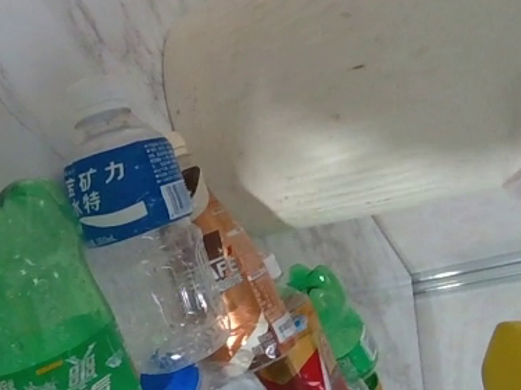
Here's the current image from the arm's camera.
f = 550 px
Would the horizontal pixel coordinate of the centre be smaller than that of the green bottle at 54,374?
No.

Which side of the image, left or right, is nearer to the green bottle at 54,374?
Left.

